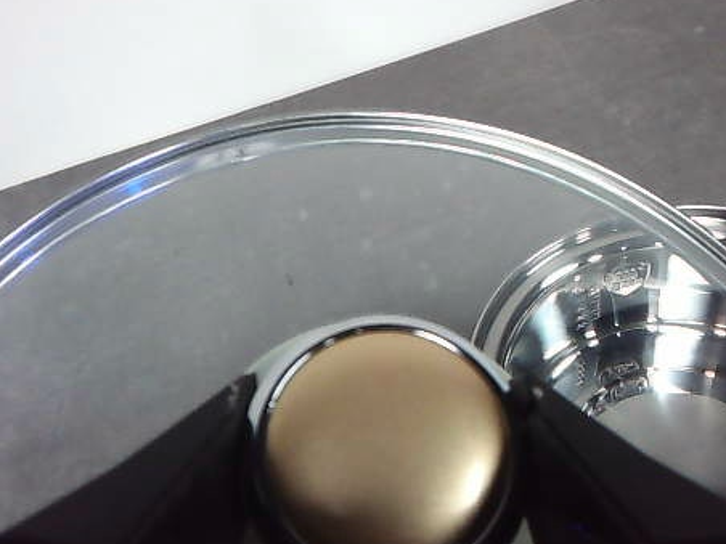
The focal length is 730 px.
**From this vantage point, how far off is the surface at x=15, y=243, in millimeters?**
I'd estimate 180 mm.

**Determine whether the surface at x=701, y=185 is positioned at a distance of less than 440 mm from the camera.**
nope

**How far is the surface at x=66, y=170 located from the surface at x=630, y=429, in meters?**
The distance is about 0.700 m.

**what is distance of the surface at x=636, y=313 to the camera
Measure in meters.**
Roughly 0.392 m.

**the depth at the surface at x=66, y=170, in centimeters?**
It's roughly 85.9 cm from the lens.

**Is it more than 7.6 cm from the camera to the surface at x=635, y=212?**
yep

